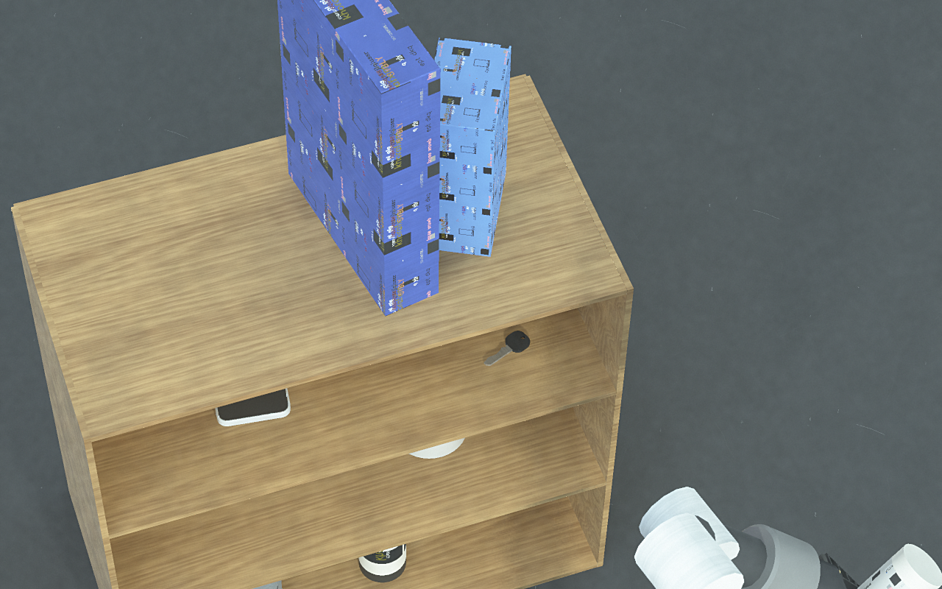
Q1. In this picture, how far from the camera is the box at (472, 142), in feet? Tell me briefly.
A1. Approximately 7.1 feet.

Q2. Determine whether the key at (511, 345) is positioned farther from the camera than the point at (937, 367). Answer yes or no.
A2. No.

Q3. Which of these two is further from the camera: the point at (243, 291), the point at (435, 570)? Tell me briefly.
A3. The point at (435, 570).

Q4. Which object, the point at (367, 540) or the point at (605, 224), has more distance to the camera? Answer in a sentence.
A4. The point at (605, 224) is the more distant one.

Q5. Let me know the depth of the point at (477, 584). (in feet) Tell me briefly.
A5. Looks like 8.6 feet.

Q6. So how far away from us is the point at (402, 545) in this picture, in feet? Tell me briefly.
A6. About 8.5 feet from the camera.

